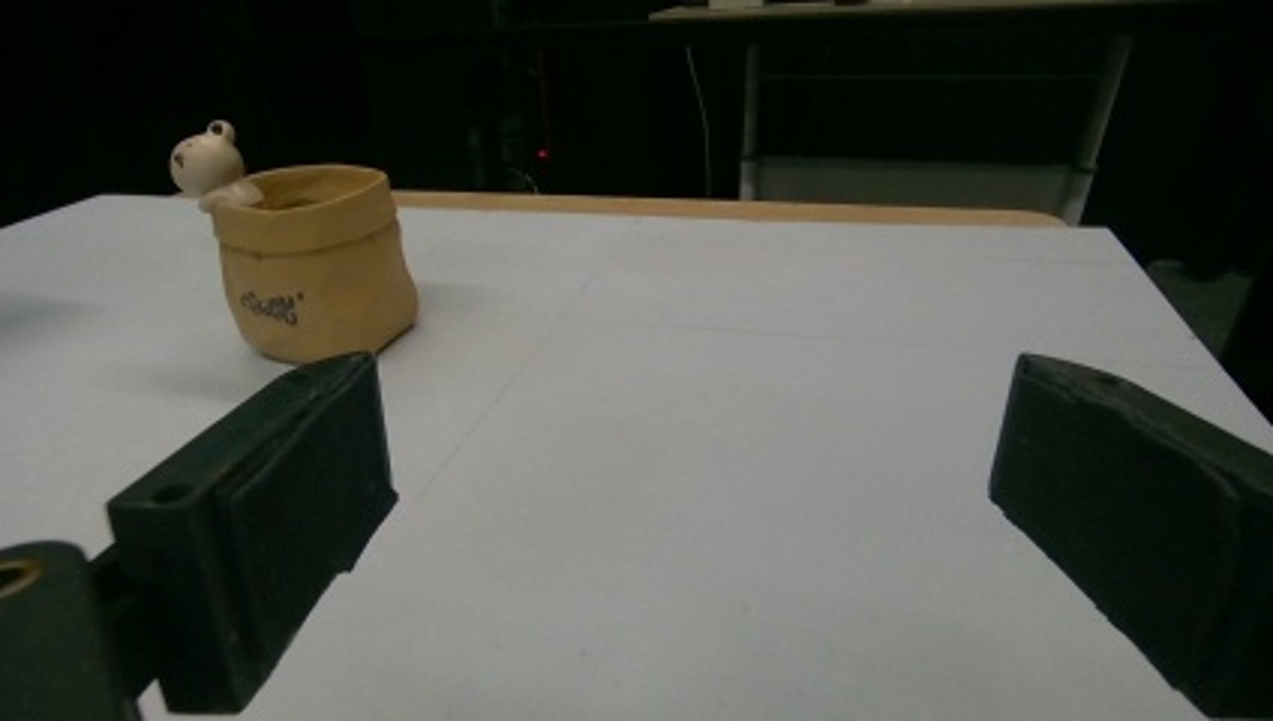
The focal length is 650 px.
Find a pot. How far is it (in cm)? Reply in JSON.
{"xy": [313, 262], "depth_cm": 27.5}
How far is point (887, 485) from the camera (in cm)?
21.8
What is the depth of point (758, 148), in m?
1.70
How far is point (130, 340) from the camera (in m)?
0.34
